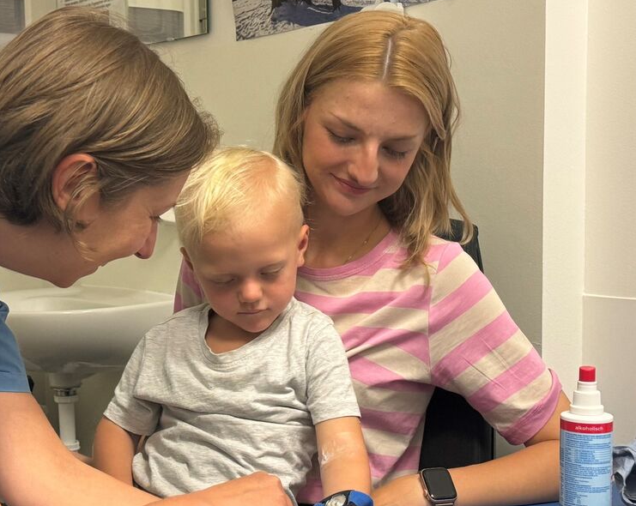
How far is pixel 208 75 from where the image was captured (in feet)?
7.64

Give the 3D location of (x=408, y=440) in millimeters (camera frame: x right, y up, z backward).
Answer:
(128, -266, -1480)

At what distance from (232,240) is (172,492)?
338mm

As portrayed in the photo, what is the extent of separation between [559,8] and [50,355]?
1.22m

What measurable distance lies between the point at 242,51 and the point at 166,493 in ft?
3.79

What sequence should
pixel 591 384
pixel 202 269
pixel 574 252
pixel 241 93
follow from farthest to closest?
pixel 241 93
pixel 574 252
pixel 202 269
pixel 591 384

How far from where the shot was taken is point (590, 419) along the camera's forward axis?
1.07m

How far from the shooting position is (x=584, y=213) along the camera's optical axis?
1.72m

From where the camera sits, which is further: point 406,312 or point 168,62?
point 168,62

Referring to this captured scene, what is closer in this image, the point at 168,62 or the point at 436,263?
the point at 436,263

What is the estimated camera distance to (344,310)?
1474mm

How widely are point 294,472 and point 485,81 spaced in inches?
29.7

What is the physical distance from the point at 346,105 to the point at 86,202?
55 cm

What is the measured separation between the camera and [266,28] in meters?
2.13

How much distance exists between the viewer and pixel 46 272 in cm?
104

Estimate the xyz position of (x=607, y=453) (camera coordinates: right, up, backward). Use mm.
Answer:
(292, -204, -1081)

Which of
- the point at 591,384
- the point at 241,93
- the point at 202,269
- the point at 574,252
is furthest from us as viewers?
the point at 241,93

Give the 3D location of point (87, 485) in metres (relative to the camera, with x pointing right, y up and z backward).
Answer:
(-0.27, -0.27, -1.18)

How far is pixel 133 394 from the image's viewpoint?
142 cm

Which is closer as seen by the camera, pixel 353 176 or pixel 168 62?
pixel 353 176

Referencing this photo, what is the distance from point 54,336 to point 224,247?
3.00ft

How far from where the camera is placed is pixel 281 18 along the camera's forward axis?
2091 millimetres

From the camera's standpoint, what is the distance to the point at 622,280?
1676 millimetres
